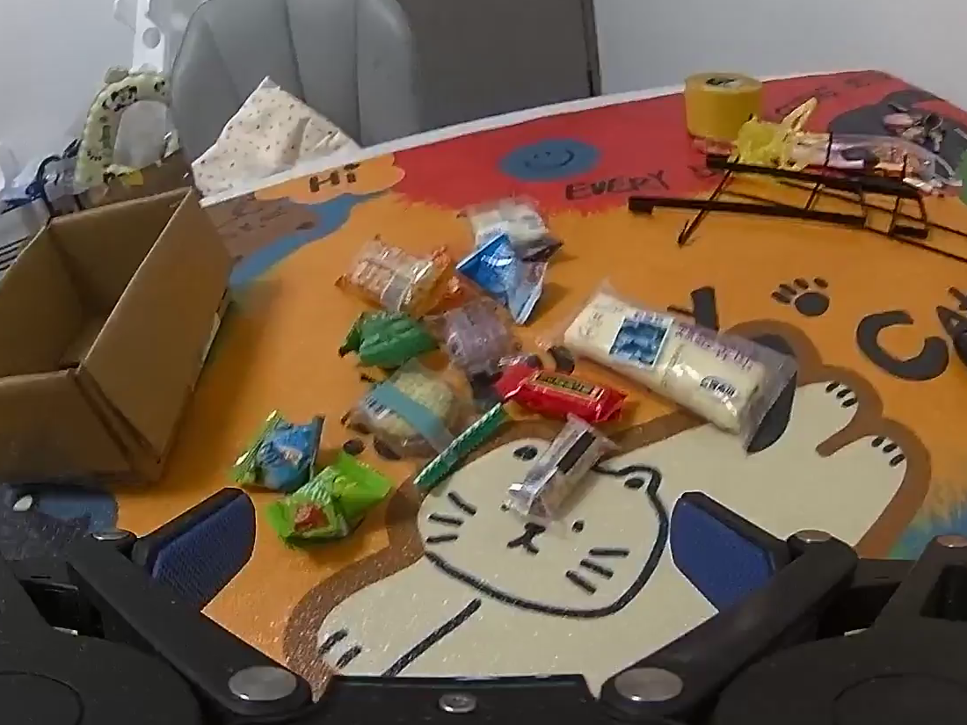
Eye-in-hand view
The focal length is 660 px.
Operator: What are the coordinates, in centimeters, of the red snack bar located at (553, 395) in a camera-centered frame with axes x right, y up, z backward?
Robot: 5.1, -3.0, -34.9
